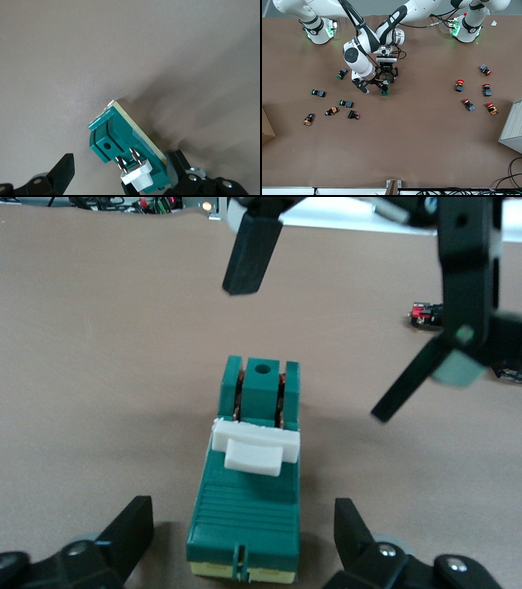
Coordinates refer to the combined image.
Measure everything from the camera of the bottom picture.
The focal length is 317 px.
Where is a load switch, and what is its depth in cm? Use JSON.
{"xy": [247, 510], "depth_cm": 12.7}
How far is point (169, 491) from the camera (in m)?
0.165
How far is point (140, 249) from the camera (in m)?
0.448
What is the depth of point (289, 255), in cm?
47.4
